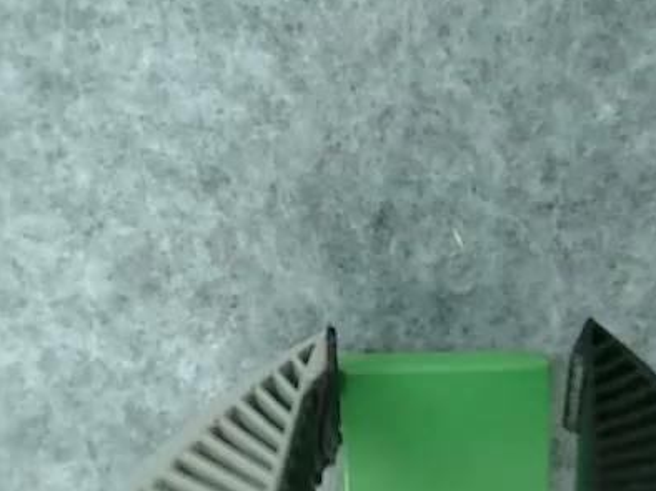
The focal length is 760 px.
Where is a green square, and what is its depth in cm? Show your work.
Position in the image: (443, 428)
Opposite edges: (343, 462), (546, 458)
Size in pixels = sqrt((546 - 343)^2 + (462 - 458)^2) = 203 px
True size: about 3.4 cm
Depth = focal length * true size / size in pixels = 760 * 3.4 / 203 = 12.7 cm
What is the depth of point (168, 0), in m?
0.124
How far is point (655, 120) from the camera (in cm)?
13.6
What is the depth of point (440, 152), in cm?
13.2
